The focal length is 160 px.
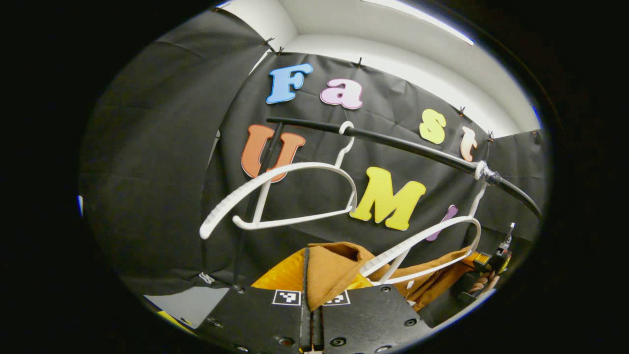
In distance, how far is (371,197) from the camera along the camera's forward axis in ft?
1.95

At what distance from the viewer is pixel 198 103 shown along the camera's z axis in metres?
0.47

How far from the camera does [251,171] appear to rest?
0.64 meters

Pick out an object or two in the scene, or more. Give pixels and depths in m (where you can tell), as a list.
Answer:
- brown coat (329, 268)
- black rail (403, 144): 0.180 m

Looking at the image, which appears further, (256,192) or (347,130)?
(256,192)

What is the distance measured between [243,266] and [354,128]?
2.910 feet

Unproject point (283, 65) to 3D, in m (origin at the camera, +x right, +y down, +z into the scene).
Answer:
(-0.169, -0.710, 0.627)

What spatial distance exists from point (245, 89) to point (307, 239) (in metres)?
0.88

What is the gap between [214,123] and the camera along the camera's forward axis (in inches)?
23.23

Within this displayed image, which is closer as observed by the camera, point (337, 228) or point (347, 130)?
point (347, 130)

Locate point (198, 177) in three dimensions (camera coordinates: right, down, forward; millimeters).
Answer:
(-569, -4, 606)

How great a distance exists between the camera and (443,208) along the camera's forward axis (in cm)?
54.3

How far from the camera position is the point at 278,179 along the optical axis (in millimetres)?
620

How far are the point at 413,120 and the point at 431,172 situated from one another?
0.927 ft

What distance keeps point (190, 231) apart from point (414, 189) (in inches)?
42.79

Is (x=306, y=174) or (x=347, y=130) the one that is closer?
(x=347, y=130)

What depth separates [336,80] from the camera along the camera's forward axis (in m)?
0.60

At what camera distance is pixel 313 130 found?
619mm
